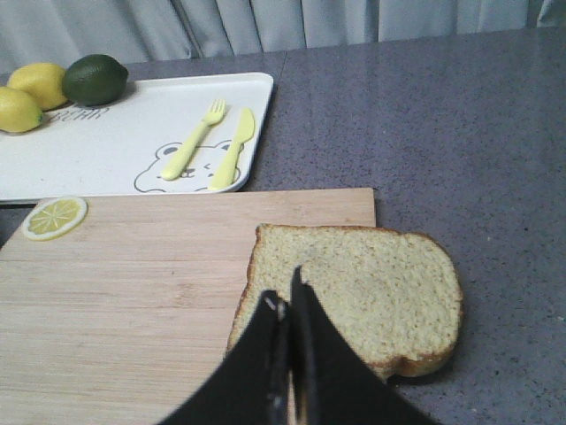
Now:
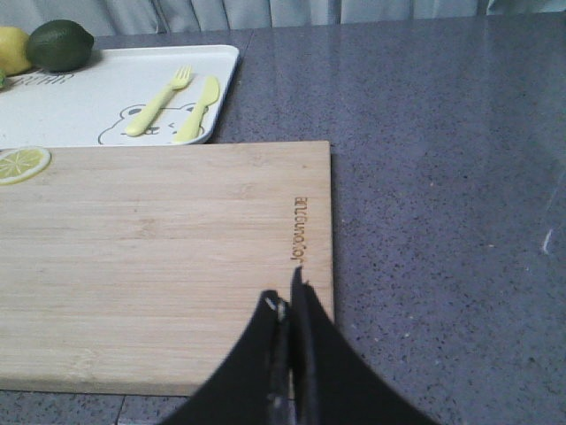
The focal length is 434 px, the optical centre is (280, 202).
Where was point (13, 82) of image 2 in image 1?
[50, 118]
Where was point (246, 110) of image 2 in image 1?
[282, 147]
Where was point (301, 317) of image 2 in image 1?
on the gripper
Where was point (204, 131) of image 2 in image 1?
[241, 174]
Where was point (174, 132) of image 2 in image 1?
[210, 175]
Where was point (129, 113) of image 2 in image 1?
[165, 153]
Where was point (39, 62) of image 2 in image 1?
[75, 97]
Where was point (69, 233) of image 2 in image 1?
[106, 299]
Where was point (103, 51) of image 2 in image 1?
[137, 83]
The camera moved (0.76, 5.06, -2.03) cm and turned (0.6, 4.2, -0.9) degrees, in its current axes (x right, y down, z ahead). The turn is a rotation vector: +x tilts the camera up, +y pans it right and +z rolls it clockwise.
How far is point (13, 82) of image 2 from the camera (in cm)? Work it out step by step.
Same point in image 1: (50, 118)
Lens distortion: small
Corrected for the turn = (50, 118) rotated by (-0.6, -4.2, 0.9) degrees = (9, 115)
Parallax in y = 115 - 82 = 33 px
Pixels from centre = 115 - 202 = -87 px
Depth = (focal length * move down - pixels from centre * move ahead) / parallax = (434 * 5.06 - (-87) * (-2.03)) / 33 = (2196.04 - 176.61) / 33 = 2019.43 / 33 = 61.2 cm
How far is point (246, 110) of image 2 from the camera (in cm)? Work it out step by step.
Same point in image 1: (282, 147)
Lens distortion: small
Corrected for the turn = (282, 147) rotated by (-0.6, -4.2, 0.9) degrees = (251, 151)
Parallax in y = 151 - 110 = 41 px
Pixels from centre = 151 - 202 = -51 px
Depth = (focal length * move down - pixels from centre * move ahead) / parallax = (434 * 5.06 - (-51) * (-2.03)) / 41 = (2196.04 - 103.53) / 41 = 2092.51 / 41 = 51.0 cm
